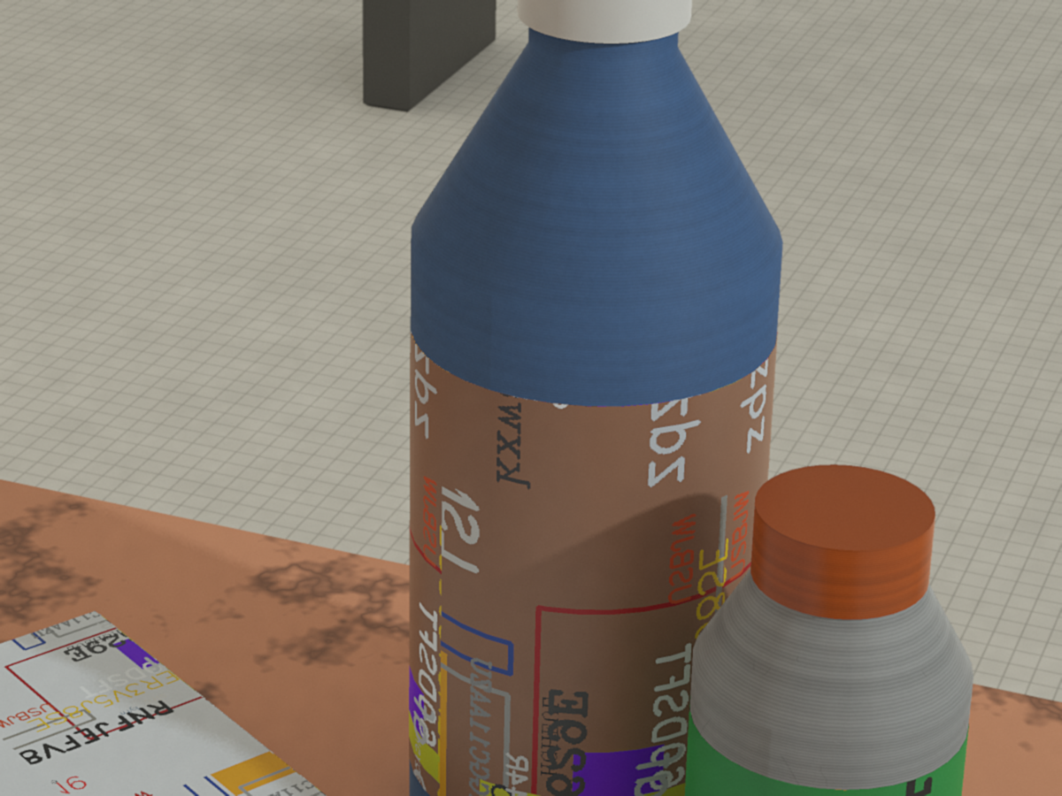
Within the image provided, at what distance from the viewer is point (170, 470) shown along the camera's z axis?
2264 mm

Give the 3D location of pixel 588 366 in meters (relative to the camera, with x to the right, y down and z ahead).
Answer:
(0.010, -0.005, 0.488)

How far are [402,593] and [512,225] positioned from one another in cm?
17.4

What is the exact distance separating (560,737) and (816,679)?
0.07 metres

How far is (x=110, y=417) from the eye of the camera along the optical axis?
7.692 feet

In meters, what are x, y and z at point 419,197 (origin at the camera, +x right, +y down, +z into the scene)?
(-0.109, -0.194, 2.781)

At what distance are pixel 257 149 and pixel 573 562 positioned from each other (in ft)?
7.92

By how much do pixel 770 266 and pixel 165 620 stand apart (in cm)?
19.3

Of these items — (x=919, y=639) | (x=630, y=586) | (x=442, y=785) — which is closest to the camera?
(x=919, y=639)

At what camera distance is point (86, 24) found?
3.22 meters

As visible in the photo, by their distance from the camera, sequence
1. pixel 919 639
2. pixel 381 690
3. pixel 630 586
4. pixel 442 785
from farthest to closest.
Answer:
pixel 381 690, pixel 442 785, pixel 630 586, pixel 919 639

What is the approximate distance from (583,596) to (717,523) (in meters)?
0.03

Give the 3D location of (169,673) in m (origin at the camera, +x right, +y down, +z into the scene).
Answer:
(-0.073, 0.056, 0.581)

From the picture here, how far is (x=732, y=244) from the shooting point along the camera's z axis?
494 millimetres

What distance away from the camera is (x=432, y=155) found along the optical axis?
2.88 metres

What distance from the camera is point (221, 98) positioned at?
3.01 m

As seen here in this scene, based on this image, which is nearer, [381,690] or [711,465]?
[711,465]

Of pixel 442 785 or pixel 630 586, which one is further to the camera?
pixel 442 785

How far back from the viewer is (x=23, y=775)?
0.55m

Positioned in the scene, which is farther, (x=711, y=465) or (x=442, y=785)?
(x=442, y=785)

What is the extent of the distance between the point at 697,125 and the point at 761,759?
0.358 feet

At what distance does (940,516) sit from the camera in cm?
222.1

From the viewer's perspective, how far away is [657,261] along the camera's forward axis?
0.49 m
